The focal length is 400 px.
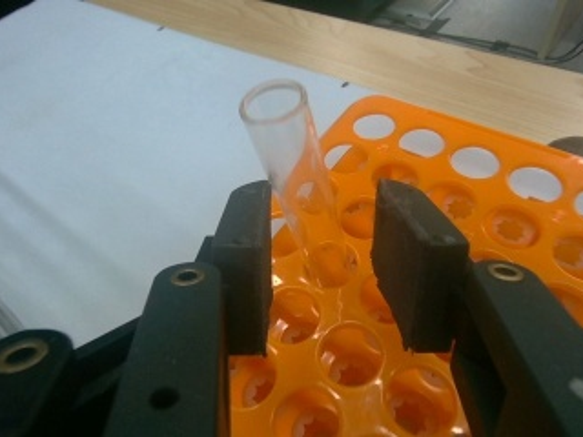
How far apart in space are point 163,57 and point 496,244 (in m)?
0.302

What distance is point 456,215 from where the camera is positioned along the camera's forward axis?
0.468 ft

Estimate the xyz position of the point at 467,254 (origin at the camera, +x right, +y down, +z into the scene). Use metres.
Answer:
(0.034, 0.007, 0.075)

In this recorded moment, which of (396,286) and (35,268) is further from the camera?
(35,268)

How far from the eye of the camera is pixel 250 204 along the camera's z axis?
0.092 metres

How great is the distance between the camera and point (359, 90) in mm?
265

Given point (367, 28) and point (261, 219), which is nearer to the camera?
point (261, 219)

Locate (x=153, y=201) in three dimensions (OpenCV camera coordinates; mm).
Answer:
(-81, -10, 235)

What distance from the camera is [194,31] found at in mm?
386

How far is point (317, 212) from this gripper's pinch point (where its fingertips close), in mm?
17

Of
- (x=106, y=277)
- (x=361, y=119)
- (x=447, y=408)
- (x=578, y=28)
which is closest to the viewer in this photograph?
(x=447, y=408)

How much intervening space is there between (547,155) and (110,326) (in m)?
0.205

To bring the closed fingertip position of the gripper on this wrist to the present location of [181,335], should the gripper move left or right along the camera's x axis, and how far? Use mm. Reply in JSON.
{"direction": "left", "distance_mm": 26}

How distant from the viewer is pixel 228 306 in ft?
0.253

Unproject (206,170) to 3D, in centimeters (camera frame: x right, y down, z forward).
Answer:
(-5.2, -3.0, 24.3)

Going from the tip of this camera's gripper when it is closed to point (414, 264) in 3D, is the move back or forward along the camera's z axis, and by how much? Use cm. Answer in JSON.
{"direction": "back", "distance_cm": 3.3}

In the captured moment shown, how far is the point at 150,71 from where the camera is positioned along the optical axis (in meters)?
0.319

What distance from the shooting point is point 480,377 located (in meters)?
0.071

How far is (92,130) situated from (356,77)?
200 millimetres

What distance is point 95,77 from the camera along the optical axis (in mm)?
328

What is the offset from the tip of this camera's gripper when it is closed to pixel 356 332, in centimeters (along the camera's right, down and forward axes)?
(1.0, 2.8, 0.9)

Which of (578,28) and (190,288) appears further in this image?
(578,28)

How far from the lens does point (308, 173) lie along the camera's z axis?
0.292ft

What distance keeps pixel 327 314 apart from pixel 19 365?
87mm

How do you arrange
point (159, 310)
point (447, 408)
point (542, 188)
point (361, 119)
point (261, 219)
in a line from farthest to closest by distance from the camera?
point (361, 119), point (542, 188), point (447, 408), point (261, 219), point (159, 310)

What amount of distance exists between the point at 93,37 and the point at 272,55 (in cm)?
17.3

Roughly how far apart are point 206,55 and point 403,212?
0.284 m
